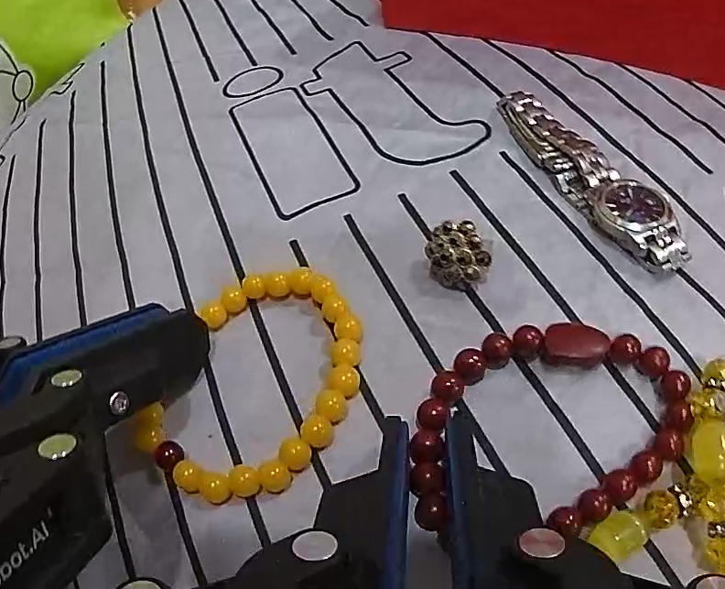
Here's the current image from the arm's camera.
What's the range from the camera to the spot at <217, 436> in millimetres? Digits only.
138

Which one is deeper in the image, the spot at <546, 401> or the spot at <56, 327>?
spot at <56, 327>

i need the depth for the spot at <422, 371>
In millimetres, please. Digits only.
139

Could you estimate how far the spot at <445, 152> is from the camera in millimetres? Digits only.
183

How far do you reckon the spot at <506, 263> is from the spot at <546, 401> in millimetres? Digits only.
43

